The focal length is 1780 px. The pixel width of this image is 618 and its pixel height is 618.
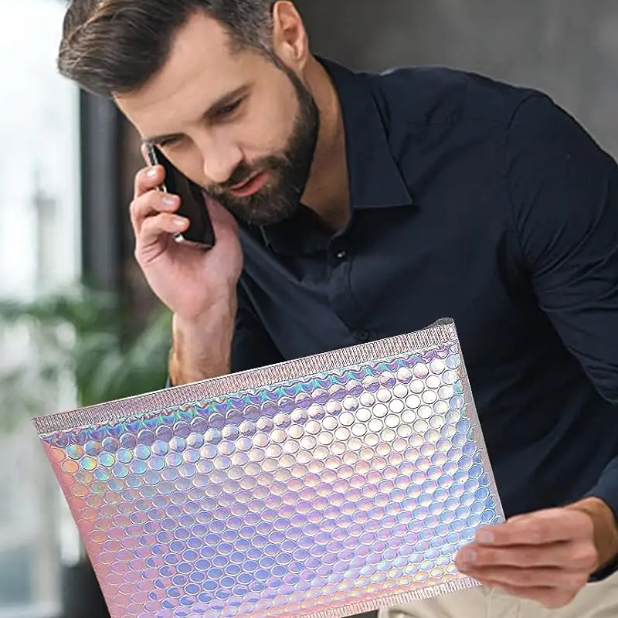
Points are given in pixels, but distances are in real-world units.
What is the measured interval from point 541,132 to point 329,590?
0.58 m

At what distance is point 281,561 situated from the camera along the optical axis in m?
1.40

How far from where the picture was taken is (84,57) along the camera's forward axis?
1.78m

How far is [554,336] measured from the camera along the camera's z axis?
1.86m

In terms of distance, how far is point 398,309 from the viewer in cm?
186

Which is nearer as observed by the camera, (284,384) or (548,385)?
(284,384)

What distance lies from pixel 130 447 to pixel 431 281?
55 cm

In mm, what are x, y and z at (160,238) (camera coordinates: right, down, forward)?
(-158, -75, 1888)

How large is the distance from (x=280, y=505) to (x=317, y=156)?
606 millimetres

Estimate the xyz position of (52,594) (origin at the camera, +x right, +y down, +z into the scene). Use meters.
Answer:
(-0.77, 0.86, 5.32)

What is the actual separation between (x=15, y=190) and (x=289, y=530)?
4.04 metres

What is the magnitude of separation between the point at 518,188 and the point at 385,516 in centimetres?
48

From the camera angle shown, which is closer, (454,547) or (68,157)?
(454,547)

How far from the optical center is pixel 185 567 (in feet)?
4.57

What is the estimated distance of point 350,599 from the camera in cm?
141

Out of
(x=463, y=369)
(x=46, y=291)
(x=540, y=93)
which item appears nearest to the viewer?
(x=463, y=369)

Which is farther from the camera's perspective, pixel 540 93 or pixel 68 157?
pixel 68 157

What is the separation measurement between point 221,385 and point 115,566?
17 cm

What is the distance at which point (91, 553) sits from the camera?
1376 millimetres

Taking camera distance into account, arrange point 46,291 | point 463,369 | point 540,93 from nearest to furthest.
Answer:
point 463,369 < point 540,93 < point 46,291

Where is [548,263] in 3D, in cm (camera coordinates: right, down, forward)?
(23, -4, 173)

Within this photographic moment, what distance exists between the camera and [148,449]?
4.45 feet

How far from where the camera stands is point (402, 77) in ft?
6.19
